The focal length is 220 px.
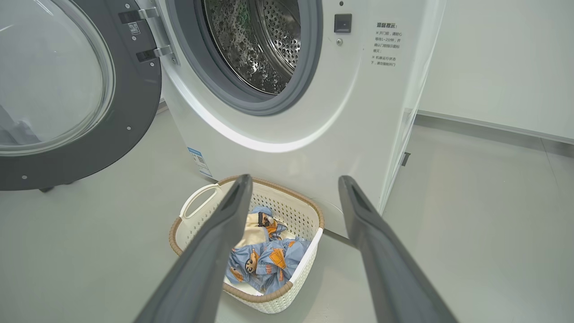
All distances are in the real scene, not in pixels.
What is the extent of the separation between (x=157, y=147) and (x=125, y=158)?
0.419 feet

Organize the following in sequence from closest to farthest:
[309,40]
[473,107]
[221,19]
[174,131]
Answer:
[309,40]
[221,19]
[473,107]
[174,131]

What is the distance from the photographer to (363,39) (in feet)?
0.851

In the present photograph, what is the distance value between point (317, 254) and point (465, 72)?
0.759 metres

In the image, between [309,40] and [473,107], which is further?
[473,107]

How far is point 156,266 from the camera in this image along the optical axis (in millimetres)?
523

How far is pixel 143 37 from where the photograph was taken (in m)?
0.425

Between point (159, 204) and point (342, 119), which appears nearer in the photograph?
point (342, 119)

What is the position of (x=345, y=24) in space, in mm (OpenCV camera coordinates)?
(75, -169, 273)

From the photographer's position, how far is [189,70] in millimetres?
478

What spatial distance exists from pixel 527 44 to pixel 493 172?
1.262 ft

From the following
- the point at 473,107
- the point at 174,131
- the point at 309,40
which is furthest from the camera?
the point at 174,131

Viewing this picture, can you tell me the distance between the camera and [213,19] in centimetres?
52.6

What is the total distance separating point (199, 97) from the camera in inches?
20.33

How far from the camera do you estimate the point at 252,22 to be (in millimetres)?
646

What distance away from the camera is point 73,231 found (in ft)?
2.072

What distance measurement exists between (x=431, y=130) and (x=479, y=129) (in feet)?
0.606

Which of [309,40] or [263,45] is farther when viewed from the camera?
[263,45]

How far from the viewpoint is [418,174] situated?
69.9 cm

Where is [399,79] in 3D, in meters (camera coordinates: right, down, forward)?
(0.137, -0.096, 0.262)

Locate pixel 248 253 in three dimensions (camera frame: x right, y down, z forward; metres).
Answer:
(-0.075, 0.193, 0.453)

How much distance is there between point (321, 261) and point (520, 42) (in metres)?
0.838

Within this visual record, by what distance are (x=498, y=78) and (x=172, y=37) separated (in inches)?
37.05
